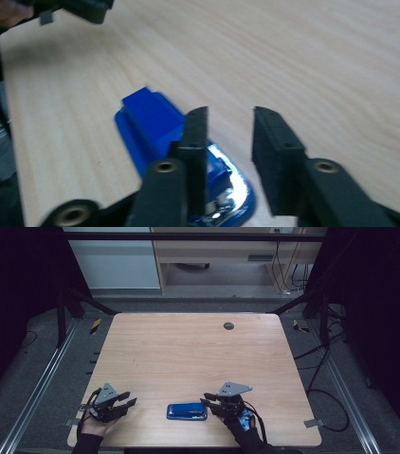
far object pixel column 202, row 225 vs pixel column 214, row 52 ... pixel column 214, row 52
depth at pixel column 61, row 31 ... 36 centimetres
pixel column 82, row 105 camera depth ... 25 centimetres
